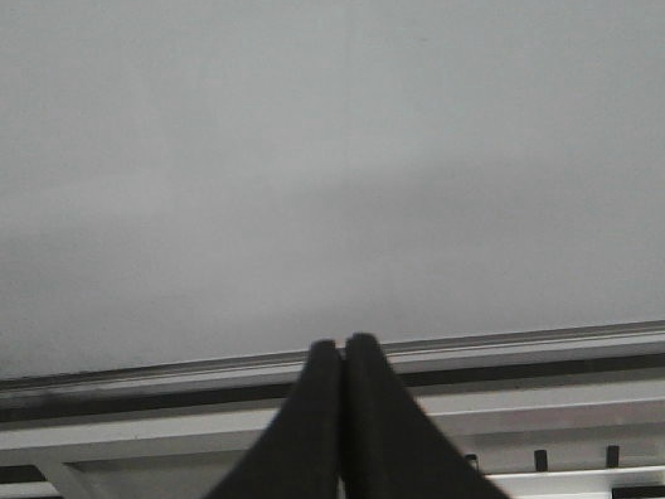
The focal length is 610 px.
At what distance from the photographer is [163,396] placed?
351 millimetres

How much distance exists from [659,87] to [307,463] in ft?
0.657

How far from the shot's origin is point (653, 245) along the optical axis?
0.256 metres

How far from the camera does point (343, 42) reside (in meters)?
0.214

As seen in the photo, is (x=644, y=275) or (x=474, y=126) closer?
(x=474, y=126)

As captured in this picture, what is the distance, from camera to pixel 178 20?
8.49 inches

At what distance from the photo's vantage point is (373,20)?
0.684 feet

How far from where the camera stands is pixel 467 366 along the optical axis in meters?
0.309

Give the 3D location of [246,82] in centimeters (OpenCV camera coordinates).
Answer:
(-3.2, -6.2, 22.8)

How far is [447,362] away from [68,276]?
0.615 feet

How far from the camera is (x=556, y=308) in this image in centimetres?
28.5

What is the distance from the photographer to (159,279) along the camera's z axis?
0.295 meters

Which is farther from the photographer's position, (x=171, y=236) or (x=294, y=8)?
(x=171, y=236)

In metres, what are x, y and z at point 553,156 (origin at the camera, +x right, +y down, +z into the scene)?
(0.085, -0.036, 0.235)

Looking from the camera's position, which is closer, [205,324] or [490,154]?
[490,154]

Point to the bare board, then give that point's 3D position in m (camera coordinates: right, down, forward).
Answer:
(343,116), at (0.004, -0.051, 0.232)
